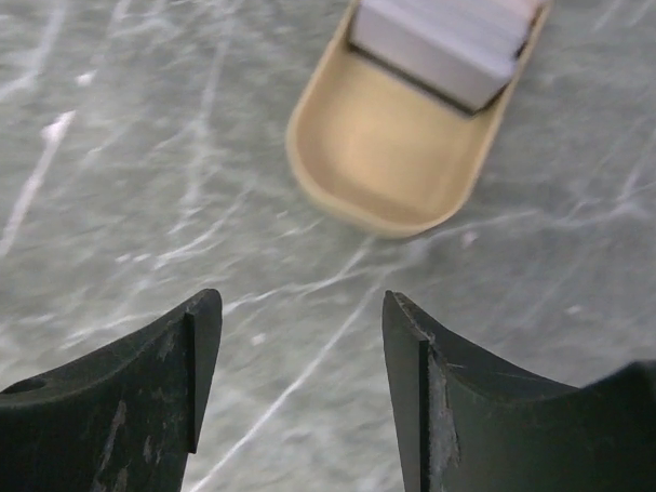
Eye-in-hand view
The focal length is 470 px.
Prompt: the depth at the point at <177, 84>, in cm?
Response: The camera is 29.2 cm from the point at <177, 84>.

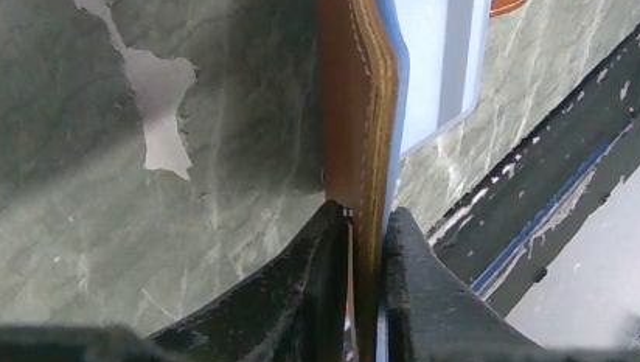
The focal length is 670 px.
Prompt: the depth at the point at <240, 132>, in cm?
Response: The camera is 18.1 cm from the point at <240, 132>.

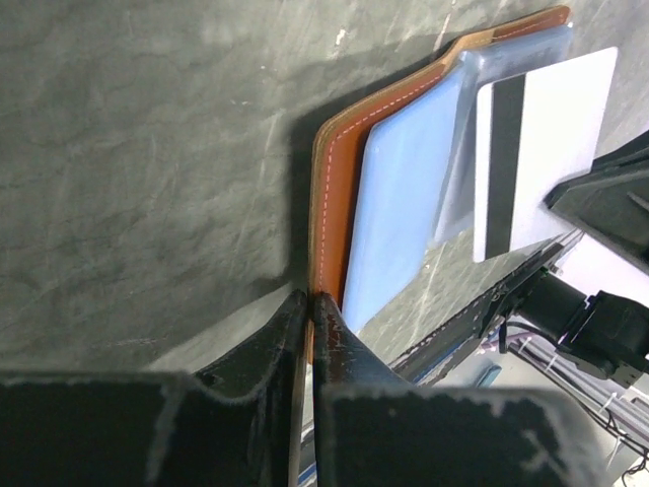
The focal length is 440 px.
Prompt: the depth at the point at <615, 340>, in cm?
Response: The camera is 44.4 cm from the point at <615, 340>.

